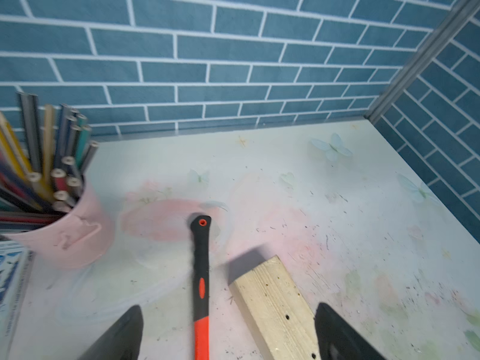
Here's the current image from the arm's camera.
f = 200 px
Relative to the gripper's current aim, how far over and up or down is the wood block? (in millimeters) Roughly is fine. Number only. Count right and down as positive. [64, 164]
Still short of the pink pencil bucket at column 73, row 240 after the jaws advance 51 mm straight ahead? Yep
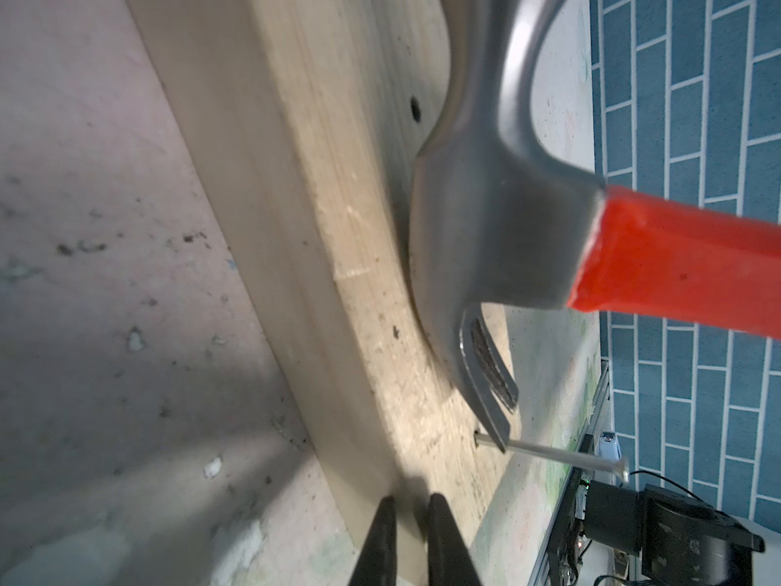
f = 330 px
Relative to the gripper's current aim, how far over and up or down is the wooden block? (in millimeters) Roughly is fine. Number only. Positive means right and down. [-22, -96]
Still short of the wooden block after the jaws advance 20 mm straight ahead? Nope
